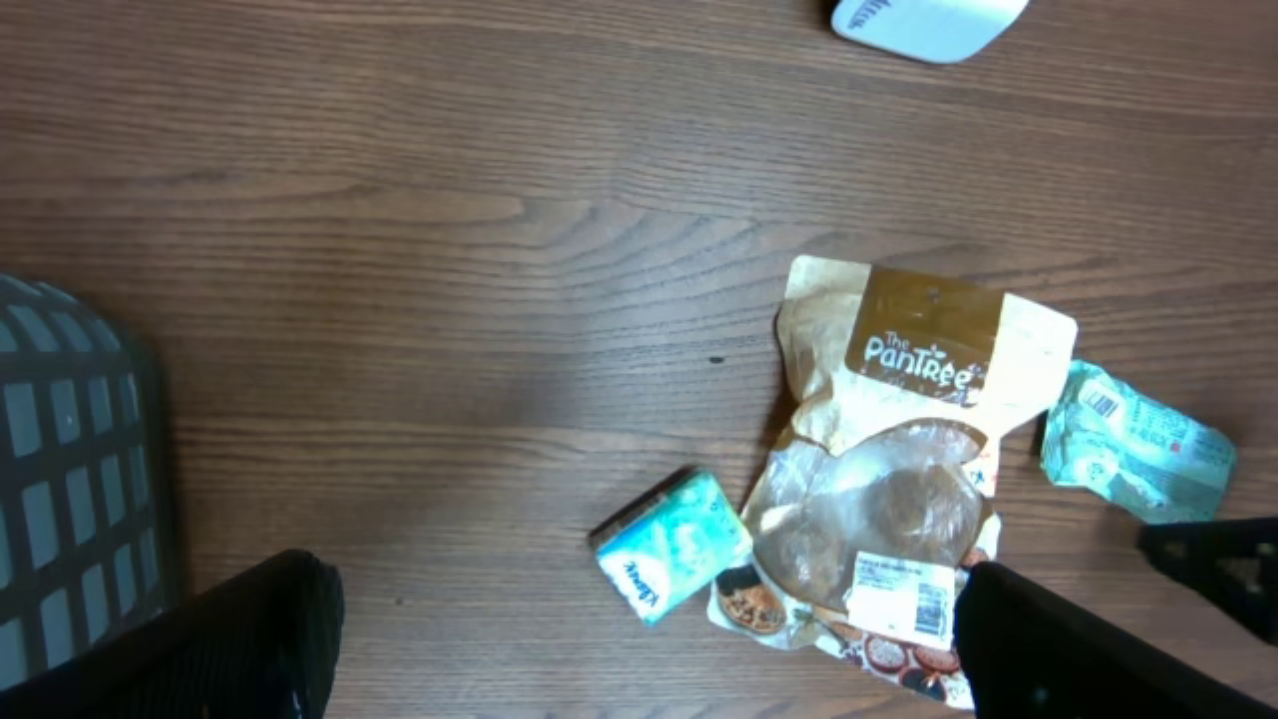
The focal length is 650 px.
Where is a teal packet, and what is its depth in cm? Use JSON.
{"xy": [1129, 450], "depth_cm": 40.0}
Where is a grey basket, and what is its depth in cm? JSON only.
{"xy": [86, 508], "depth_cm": 23.5}
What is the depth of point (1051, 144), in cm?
40.1
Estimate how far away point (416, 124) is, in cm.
33.6
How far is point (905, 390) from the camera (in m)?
0.333
